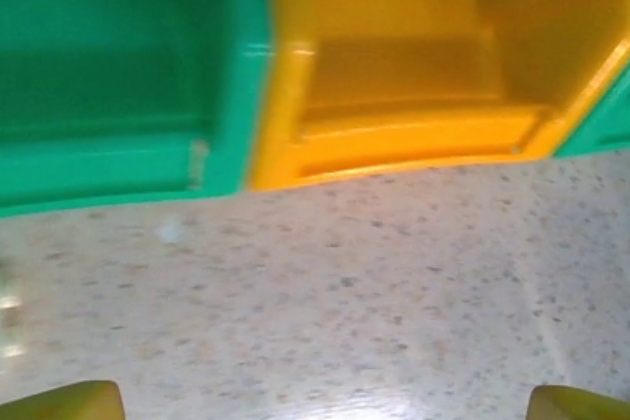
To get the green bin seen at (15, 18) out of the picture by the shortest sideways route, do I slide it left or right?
left
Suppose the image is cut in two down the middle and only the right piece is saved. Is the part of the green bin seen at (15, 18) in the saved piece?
no
